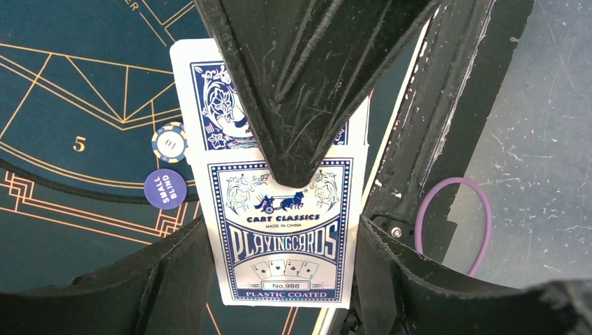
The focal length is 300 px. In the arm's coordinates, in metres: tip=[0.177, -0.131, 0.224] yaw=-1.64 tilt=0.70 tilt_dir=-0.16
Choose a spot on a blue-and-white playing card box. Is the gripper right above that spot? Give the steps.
Blue-and-white playing card box: pixel (283, 268)
Going straight down, the gripper lands at: (284, 219)
Offset right in the image ~ -0.001 m
Offset up in the image ~ -0.017 m
Image right, in the arm's axes = (cos(yaw), sin(yaw)) = (cos(-1.64), sin(-1.64)) = (-0.069, -0.998)
Image up, in the arm's axes = (-sin(yaw), cos(yaw)) = (0.998, -0.069)
Move = offset right * image right + offset up * image up = -0.001 * (-0.069, -0.998) + (-0.017) * (0.998, -0.069) = (-0.017, 0.002) m
Goal = tip + move = (0.177, -0.131) + (-0.017, 0.002) = (0.160, -0.129) m
Length of the move = sqrt((-0.017)**2 + 0.002**2) = 0.017 m
Lined up (within 0.02 m)? 0.017 < 0.02, so yes
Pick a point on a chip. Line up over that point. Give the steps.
Chip: pixel (169, 142)
Going straight down, the gripper lands at: (284, 219)
Offset right in the image ~ -0.117 m
Offset up in the image ~ 0.026 m
Image right, in the arm's axes = (cos(yaw), sin(yaw)) = (cos(-1.64), sin(-1.64)) = (-0.069, -0.998)
Image up, in the arm's axes = (-sin(yaw), cos(yaw)) = (0.998, -0.069)
Move = offset right * image right + offset up * image up = -0.117 * (-0.069, -0.998) + 0.026 * (0.998, -0.069) = (0.034, 0.115) m
Goal = tip + move = (0.177, -0.131) + (0.034, 0.115) = (0.211, -0.016) m
Length of the move = sqrt(0.034**2 + 0.115**2) = 0.120 m
Lined up before moving (within 0.02 m)? 0.120 >= 0.02, so no
